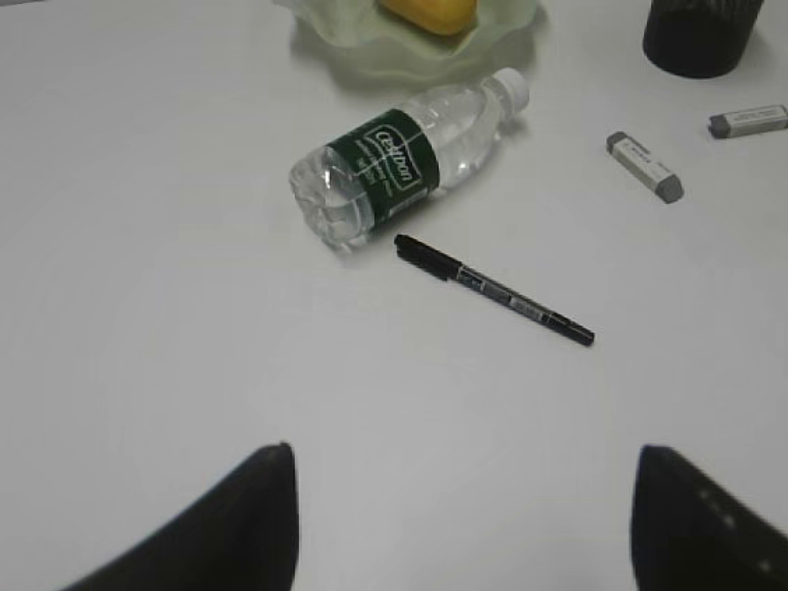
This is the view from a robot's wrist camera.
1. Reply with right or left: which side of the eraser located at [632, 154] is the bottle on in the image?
left
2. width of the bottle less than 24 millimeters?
no
